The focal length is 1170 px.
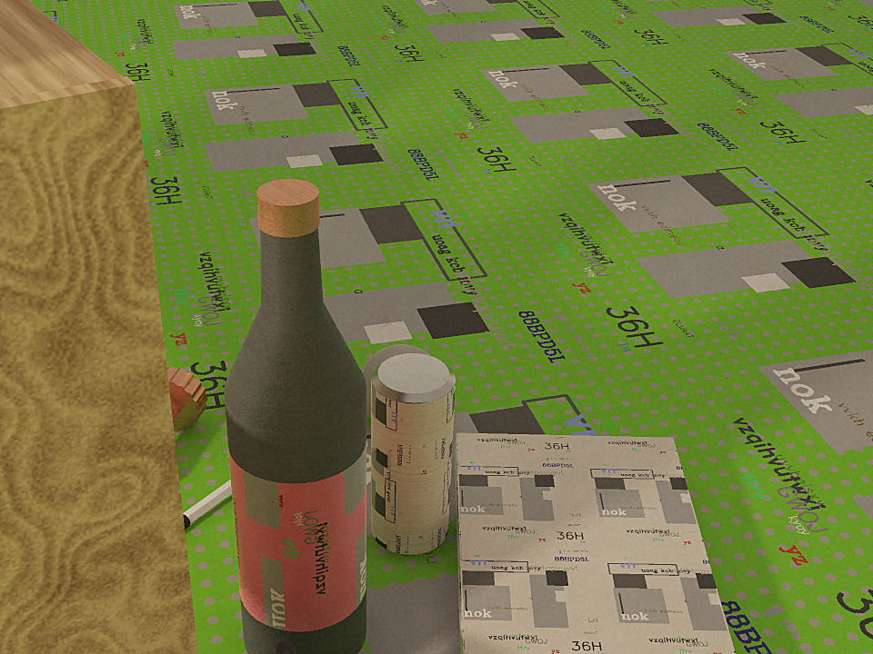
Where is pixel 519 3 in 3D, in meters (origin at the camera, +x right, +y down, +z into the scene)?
(0.133, -0.519, 1.873)

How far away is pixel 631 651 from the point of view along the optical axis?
68.5cm

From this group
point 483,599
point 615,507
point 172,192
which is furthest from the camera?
point 172,192

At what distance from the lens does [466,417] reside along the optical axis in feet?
3.02

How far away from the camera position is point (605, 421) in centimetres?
92.3

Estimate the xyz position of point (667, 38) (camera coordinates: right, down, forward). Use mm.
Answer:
(345, -431, 1743)

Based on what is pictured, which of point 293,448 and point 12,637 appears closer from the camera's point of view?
point 12,637

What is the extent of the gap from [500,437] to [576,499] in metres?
0.08

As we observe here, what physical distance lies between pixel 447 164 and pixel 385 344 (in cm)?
38.4

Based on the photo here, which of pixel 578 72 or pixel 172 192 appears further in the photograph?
pixel 578 72

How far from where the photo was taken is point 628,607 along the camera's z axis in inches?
28.18

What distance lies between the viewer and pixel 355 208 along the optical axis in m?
1.23

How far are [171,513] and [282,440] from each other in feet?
0.29

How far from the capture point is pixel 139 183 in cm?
44.1

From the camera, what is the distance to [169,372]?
0.88 meters

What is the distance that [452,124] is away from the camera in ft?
4.70

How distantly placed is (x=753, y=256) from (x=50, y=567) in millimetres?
839
